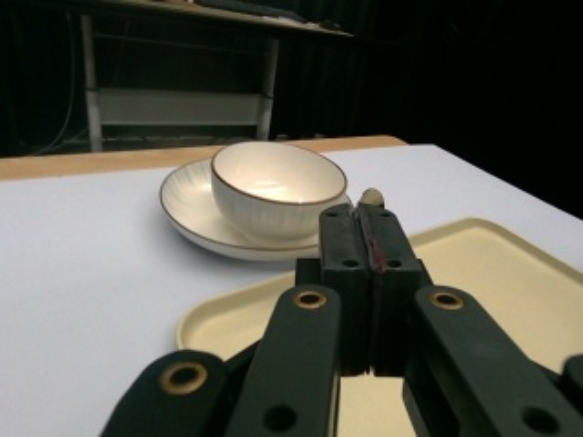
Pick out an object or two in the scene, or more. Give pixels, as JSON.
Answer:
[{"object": "spoon", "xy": [370, 193]}]

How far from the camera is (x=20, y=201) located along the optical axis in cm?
36.7

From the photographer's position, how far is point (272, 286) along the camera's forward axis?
0.304m

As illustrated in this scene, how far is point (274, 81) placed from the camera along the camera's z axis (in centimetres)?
190.3

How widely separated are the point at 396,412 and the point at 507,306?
17.0 cm

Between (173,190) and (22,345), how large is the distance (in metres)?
0.178

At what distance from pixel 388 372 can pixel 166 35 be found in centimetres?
185.1

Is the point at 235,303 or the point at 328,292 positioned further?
the point at 235,303

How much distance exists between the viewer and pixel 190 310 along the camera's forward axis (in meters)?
0.268

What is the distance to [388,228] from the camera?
0.316 feet

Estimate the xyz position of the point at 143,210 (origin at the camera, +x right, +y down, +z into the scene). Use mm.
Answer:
(-141, -8, 387)

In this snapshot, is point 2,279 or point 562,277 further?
point 562,277

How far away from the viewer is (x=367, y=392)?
246 millimetres

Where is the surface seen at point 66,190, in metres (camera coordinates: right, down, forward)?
(-0.217, -0.027, 0.394)

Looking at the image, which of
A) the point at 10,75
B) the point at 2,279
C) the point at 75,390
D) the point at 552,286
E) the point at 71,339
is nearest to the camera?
the point at 75,390

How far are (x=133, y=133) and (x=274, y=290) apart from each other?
1.769 meters

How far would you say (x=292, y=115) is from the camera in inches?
84.87

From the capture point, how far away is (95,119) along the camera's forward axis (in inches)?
63.27
